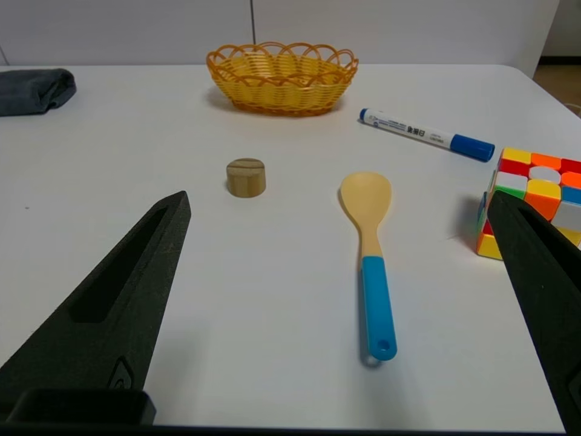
<question>Report the depth value at the blue handle at (377, 303).</question>
<answer>8.7 inches, roughly.</answer>
<question>Between the blue-capped marker at (425, 134) and the small tan wooden block at (246, 177), what's closest to the camera?</question>
<answer>Going with the small tan wooden block.</answer>
<question>Does the gap between the lens and the spot at pixel (332, 396) exceed 13 inches?</question>
<answer>no</answer>
